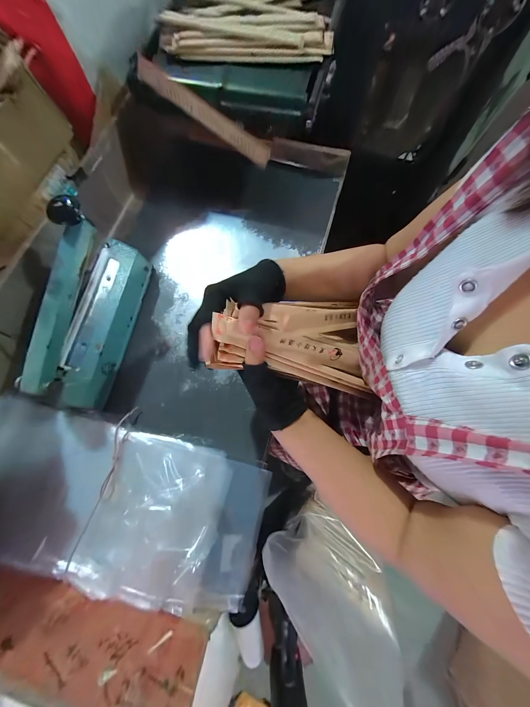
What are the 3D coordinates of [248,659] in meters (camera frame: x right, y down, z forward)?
(-0.034, 0.620, 0.467)

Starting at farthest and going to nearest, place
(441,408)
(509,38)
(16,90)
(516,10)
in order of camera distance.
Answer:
(509,38), (516,10), (16,90), (441,408)

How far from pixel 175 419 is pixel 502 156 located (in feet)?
1.65

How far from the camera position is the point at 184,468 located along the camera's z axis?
377mm

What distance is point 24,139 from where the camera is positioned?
35.3cm

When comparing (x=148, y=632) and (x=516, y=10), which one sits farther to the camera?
(x=516, y=10)

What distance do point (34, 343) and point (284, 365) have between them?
35.9cm

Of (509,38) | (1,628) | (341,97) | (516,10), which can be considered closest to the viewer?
(1,628)

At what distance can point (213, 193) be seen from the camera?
0.74 m

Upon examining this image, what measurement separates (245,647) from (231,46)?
114.3cm

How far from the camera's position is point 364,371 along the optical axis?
30.7 centimetres

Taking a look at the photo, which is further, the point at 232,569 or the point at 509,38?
the point at 509,38

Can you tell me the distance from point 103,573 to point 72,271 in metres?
0.44

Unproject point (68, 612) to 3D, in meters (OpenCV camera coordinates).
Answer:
(-0.262, 0.345, 0.307)

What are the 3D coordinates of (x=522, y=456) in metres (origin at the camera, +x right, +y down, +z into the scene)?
(0.147, 0.059, 0.131)

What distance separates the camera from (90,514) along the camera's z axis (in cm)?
35.9

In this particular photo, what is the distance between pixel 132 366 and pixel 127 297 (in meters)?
0.13

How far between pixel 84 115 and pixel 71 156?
8.4cm

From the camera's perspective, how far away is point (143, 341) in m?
0.46

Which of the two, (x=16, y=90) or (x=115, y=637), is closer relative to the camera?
(x=115, y=637)

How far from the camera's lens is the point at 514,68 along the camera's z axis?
0.45 m

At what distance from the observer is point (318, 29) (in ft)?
1.33

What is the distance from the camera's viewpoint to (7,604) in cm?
29.6
